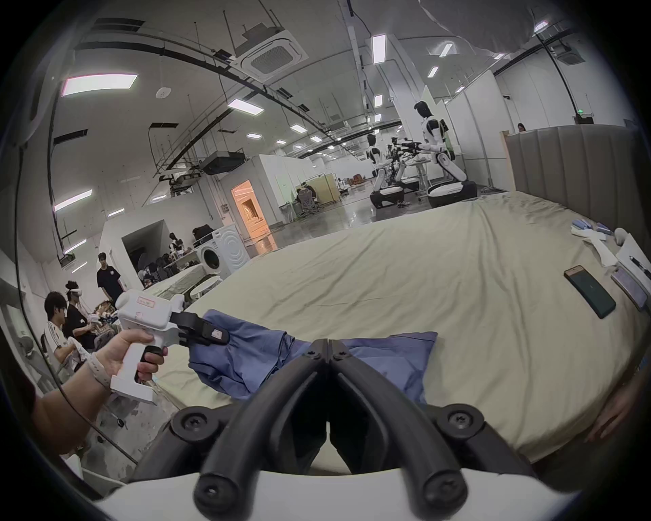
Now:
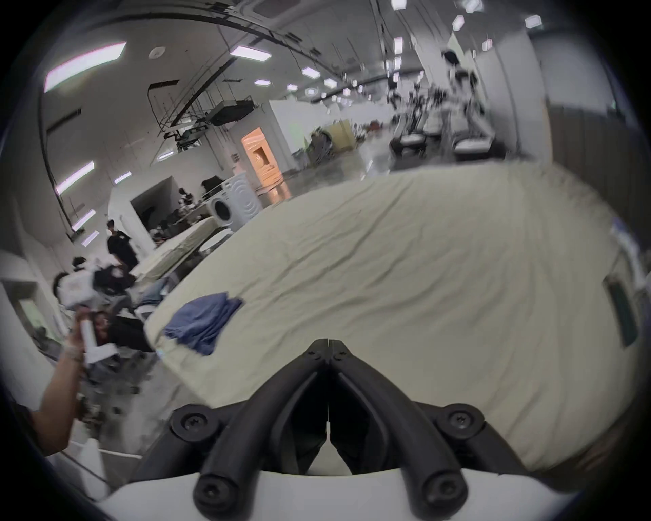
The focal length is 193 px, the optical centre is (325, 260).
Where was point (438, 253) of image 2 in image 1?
[400, 284]
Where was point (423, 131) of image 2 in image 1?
[401, 181]
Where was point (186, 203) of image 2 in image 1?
[176, 248]
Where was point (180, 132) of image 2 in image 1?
[175, 177]
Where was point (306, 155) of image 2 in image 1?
[292, 209]
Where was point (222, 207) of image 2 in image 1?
[211, 255]
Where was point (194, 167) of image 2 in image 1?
[185, 214]
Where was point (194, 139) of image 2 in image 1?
[187, 186]
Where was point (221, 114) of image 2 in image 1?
[214, 164]
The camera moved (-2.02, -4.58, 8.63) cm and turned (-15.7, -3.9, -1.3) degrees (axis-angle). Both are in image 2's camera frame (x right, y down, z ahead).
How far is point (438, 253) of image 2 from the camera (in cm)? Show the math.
Same point in image 1: (400, 284)
Lens distortion: too large to triangulate
Depth: about 36.9 cm
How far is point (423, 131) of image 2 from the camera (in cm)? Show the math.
Same point in image 1: (401, 181)
Lens distortion: too large to triangulate
Depth: about 359.9 cm
